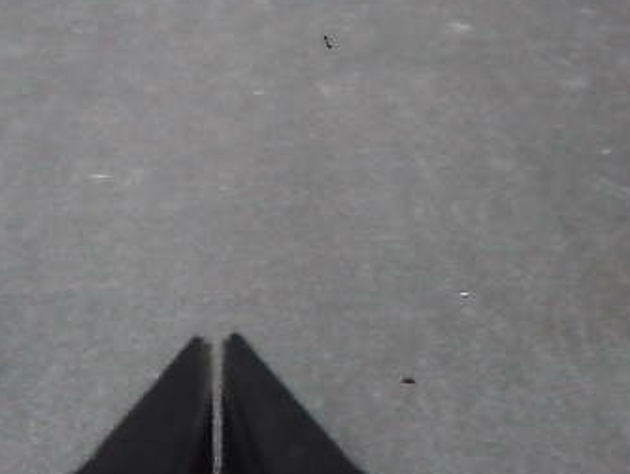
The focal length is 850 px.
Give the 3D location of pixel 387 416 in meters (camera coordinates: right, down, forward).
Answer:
(0.021, 0.053, 0.268)

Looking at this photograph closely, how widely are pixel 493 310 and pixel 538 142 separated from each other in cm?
11.5

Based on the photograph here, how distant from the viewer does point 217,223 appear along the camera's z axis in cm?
34.0

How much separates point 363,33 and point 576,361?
0.25 m

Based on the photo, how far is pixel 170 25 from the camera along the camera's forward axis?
0.48 metres

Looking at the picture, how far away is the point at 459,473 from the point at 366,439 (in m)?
0.03

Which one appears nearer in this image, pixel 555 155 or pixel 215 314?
pixel 215 314

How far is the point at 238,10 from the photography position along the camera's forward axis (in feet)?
1.65

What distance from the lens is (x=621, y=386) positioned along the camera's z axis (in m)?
0.28

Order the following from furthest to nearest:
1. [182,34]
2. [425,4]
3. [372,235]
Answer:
[425,4], [182,34], [372,235]

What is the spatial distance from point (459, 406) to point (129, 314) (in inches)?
4.44

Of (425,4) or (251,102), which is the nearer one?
(251,102)

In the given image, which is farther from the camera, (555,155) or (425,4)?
(425,4)

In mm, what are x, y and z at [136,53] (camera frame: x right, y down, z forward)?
(-97, -100, 455)

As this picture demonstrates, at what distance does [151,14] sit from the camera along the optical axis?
19.54 inches

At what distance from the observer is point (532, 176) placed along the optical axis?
1.211 feet

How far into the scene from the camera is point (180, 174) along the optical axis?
0.36m

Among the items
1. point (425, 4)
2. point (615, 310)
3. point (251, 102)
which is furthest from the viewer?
point (425, 4)

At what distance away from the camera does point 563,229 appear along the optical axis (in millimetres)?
342

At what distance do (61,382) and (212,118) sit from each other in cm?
16.9

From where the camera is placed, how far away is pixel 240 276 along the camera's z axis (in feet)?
1.03

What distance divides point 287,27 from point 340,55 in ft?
0.15

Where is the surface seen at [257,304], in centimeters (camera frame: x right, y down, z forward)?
(-2.0, 2.4, 30.4)
